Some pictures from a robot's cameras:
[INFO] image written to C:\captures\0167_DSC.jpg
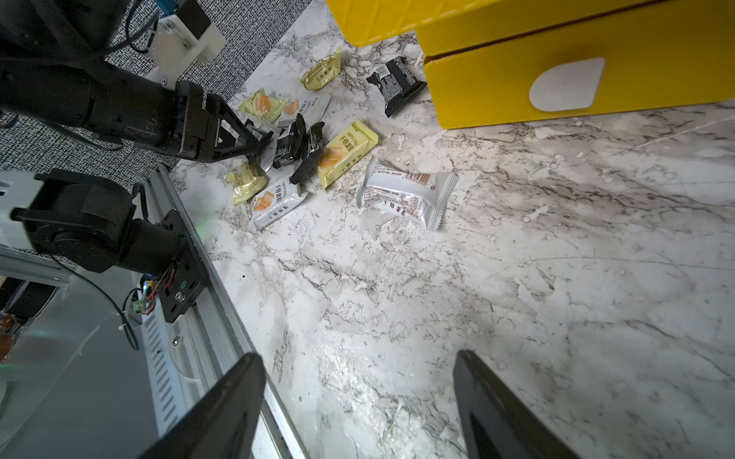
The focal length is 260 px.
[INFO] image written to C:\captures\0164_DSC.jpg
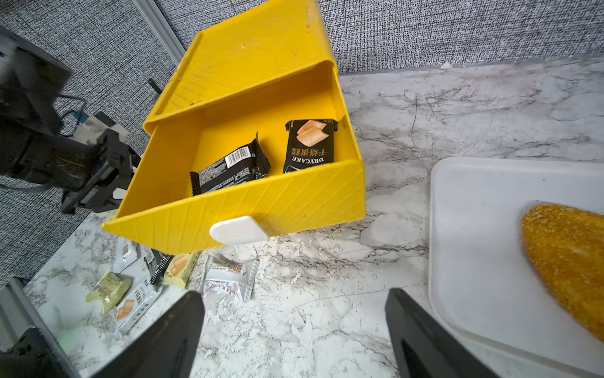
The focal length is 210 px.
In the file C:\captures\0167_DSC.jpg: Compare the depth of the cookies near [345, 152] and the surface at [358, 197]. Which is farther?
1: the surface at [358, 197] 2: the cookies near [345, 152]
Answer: 2: the cookies near [345, 152]
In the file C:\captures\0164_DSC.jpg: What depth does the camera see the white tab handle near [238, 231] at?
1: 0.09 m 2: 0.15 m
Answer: 2: 0.15 m
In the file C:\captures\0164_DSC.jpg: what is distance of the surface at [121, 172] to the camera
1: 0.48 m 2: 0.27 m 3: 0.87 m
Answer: 2: 0.27 m
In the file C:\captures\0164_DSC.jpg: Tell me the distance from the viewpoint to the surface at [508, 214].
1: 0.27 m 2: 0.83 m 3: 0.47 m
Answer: 1: 0.27 m
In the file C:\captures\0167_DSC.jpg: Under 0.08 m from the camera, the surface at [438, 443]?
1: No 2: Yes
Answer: 1: No
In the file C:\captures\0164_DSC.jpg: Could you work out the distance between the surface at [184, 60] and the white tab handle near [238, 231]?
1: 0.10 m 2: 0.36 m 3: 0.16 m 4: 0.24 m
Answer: 4: 0.24 m
